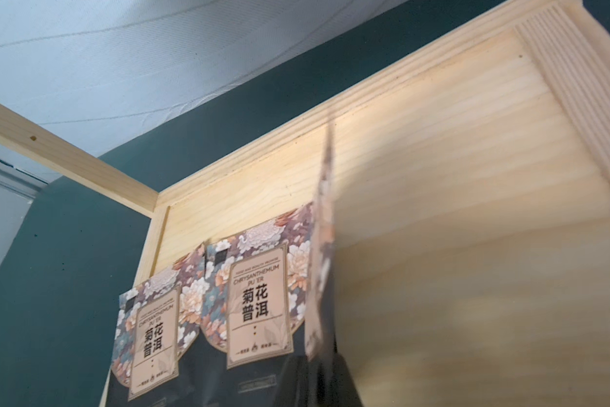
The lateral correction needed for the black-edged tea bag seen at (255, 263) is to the left.
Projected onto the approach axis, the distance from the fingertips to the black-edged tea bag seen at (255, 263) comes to 8.5 cm.
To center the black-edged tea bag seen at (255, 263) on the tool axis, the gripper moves 3.0 cm left and 2.9 cm down.
